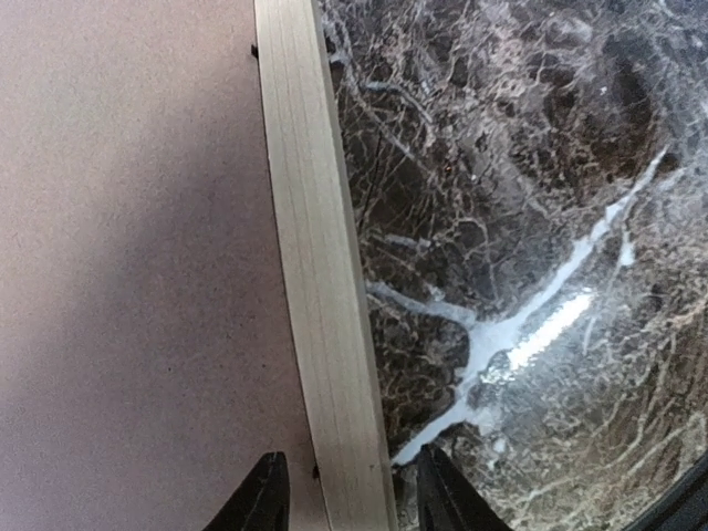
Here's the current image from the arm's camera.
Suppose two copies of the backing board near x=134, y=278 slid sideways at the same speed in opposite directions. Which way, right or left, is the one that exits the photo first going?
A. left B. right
A
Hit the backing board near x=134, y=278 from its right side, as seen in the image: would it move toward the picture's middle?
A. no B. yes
A
